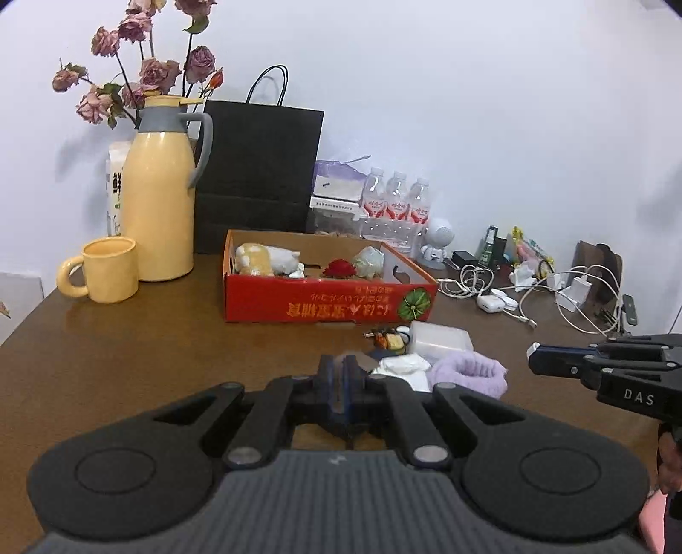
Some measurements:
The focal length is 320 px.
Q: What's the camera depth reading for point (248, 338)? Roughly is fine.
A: 387 mm
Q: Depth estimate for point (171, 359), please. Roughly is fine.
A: 318 mm
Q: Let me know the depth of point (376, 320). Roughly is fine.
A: 479 mm
